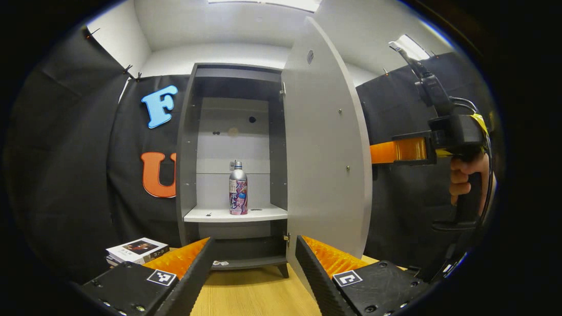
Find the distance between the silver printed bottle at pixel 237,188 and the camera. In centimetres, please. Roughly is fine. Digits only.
49
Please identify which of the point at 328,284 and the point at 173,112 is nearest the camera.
point at 328,284
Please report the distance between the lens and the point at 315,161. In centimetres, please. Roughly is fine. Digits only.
36
